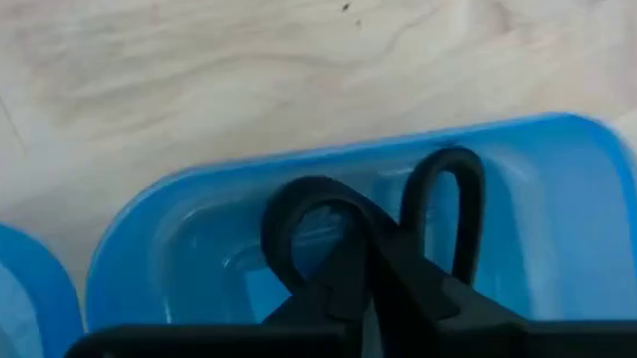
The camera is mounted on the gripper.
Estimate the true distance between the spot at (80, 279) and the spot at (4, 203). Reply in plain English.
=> My estimate is 3.0 cm.
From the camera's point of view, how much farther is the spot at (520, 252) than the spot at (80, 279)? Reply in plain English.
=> Something like 3.6 cm.
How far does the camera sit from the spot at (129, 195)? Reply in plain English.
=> I'd say 11.2 cm.
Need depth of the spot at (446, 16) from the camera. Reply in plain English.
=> 14.2 cm, roughly.
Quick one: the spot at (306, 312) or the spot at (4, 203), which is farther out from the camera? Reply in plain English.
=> It's the spot at (4, 203).
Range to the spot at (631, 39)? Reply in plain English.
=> It's 16.7 cm away.
